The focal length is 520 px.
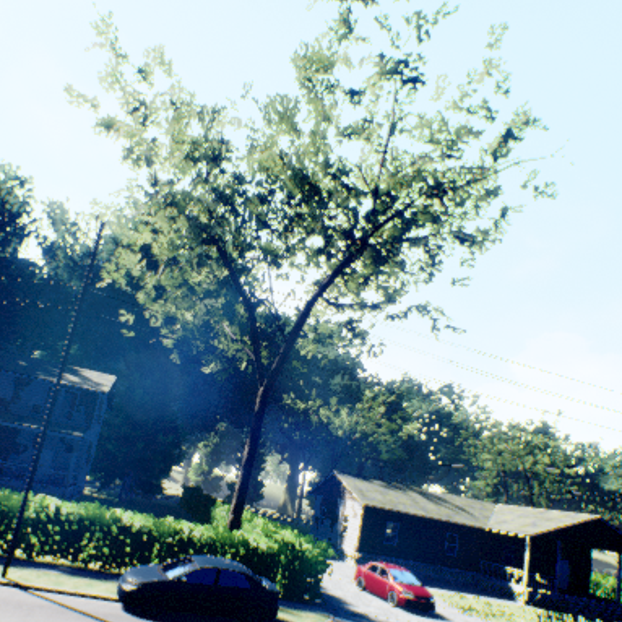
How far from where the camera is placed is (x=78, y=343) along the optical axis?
211 ft

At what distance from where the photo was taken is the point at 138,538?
715 inches

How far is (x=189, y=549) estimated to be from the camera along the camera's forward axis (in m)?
18.5

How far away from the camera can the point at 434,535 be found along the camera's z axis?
127ft

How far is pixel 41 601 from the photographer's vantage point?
12766 millimetres

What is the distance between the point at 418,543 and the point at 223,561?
87.5ft

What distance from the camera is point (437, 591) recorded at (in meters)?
31.7

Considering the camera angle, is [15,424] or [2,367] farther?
[2,367]

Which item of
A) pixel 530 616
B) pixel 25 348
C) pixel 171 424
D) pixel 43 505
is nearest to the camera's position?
pixel 43 505

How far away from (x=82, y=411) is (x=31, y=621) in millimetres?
26920

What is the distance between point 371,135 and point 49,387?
1154 inches

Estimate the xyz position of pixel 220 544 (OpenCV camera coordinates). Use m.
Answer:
(-3.81, 9.80, 20.33)

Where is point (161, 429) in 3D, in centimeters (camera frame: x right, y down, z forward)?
(-1667, 1337, 5488)

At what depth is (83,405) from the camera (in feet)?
119

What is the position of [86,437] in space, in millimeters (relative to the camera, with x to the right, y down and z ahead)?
(-16004, 9140, 34650)

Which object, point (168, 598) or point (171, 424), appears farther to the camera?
point (171, 424)

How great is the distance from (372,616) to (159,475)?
40742mm

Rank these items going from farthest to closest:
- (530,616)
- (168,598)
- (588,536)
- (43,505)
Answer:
(588,536) > (530,616) > (43,505) > (168,598)

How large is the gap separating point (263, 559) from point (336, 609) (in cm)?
369

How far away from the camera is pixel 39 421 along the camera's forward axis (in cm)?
3343

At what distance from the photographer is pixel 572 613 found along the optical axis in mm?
34238

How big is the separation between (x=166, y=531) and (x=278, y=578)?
4895 millimetres
